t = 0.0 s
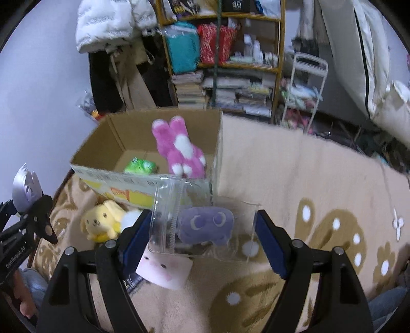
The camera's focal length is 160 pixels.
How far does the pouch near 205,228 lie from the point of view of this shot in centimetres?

10.5

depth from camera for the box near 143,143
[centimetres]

34.5

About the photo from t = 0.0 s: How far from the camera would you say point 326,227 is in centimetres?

22.0

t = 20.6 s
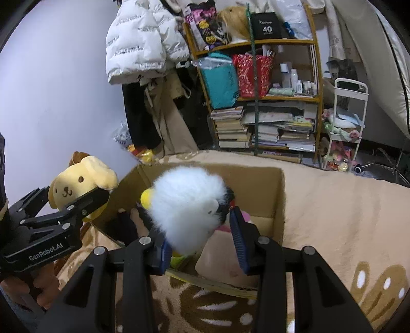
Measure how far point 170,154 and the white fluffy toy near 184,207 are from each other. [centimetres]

106.7

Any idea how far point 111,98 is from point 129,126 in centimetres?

30.4

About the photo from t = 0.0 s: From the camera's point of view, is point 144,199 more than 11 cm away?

yep

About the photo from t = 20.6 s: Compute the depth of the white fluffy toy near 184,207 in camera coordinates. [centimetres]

8.1

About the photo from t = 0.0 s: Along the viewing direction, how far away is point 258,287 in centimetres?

18.3

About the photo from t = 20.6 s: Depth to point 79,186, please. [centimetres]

11.9

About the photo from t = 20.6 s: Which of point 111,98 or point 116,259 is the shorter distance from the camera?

point 116,259

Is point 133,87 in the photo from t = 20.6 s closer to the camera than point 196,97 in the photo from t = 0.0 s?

yep

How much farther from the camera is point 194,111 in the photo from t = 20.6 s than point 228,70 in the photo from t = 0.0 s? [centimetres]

20.0

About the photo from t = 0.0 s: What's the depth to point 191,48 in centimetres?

69.7

